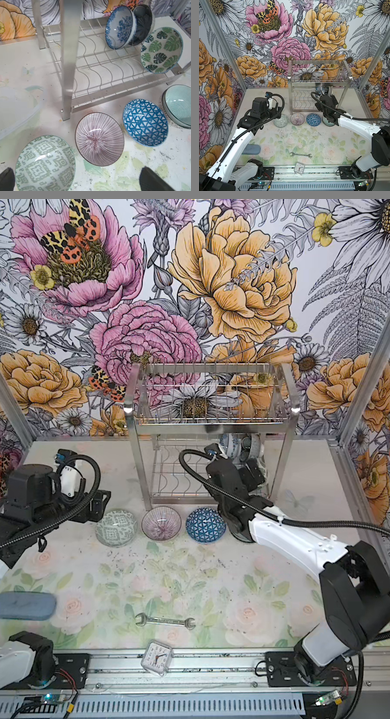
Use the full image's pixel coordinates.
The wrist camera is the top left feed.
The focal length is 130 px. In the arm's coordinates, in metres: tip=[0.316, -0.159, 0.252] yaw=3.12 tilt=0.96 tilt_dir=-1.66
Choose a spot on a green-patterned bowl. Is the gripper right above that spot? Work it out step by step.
Green-patterned bowl: pixel (44, 170)
Spot straight below the gripper: (68, 177)
Error right in the picture ~ -0.054 m
Error up in the picture ~ 0.014 m
Picture right, in the arm's axes = (cos(yaw), sin(yaw)) = (cos(3.12), sin(3.12)) = (-1.000, 0.022)
Picture up, in the arm's axes = (-sin(yaw), cos(yaw)) = (-0.022, -1.000)
Move = error right * picture right + error up * picture up = -0.054 * (-1.000, 0.022) + 0.014 * (-0.022, -1.000) = (0.054, -0.015) m
New position = tip + move = (0.316, -0.159) + (0.054, -0.015) = (0.370, -0.174) m
Length of the move = sqrt(0.054**2 + (-0.015)**2) = 0.056 m
Lined up (within 0.02 m)? 0.056 >= 0.02, so no
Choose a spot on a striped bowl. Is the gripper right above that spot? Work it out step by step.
Striped bowl: pixel (99, 138)
Spot straight below the gripper: (68, 177)
Error right in the picture ~ 0.079 m
Error up in the picture ~ 0.082 m
Picture right, in the arm's axes = (cos(yaw), sin(yaw)) = (cos(3.12), sin(3.12)) = (-1.000, 0.022)
Picture up, in the arm's axes = (-sin(yaw), cos(yaw)) = (-0.022, -1.000)
Move = error right * picture right + error up * picture up = 0.079 * (-1.000, 0.022) + 0.082 * (-0.022, -1.000) = (-0.081, -0.080) m
New position = tip + move = (0.316, -0.159) + (-0.081, -0.080) = (0.235, -0.239) m
Length of the move = sqrt((-0.081)**2 + (-0.080)**2) = 0.114 m
Lined up (within 0.02 m)? 0.114 >= 0.02, so no
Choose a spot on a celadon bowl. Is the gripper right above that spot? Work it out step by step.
Celadon bowl: pixel (186, 107)
Spot straight below the gripper: (68, 177)
Error right in the picture ~ 0.336 m
Error up in the picture ~ 0.161 m
Picture right, in the arm's axes = (cos(yaw), sin(yaw)) = (cos(3.12), sin(3.12)) = (-1.000, 0.022)
Picture up, in the arm's axes = (-sin(yaw), cos(yaw)) = (-0.022, -1.000)
Move = error right * picture right + error up * picture up = 0.336 * (-1.000, 0.022) + 0.161 * (-0.022, -1.000) = (-0.340, -0.154) m
New position = tip + move = (0.316, -0.159) + (-0.340, -0.154) = (-0.024, -0.313) m
Length of the move = sqrt((-0.340)**2 + (-0.154)**2) = 0.373 m
Lined up (within 0.02 m)? 0.373 >= 0.02, so no
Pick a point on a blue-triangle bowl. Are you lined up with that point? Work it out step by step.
Blue-triangle bowl: pixel (145, 122)
Spot straight below the gripper: (68, 177)
Error right in the picture ~ 0.216 m
Error up in the picture ~ 0.126 m
Picture right, in the arm's axes = (cos(yaw), sin(yaw)) = (cos(3.12), sin(3.12)) = (-1.000, 0.022)
Picture up, in the arm's axes = (-sin(yaw), cos(yaw)) = (-0.022, -1.000)
Move = error right * picture right + error up * picture up = 0.216 * (-1.000, 0.022) + 0.126 * (-0.022, -1.000) = (-0.219, -0.121) m
New position = tip + move = (0.316, -0.159) + (-0.219, -0.121) = (0.097, -0.280) m
Length of the move = sqrt((-0.219)**2 + (-0.121)**2) = 0.250 m
Lined up (within 0.02 m)? 0.250 >= 0.02, so no
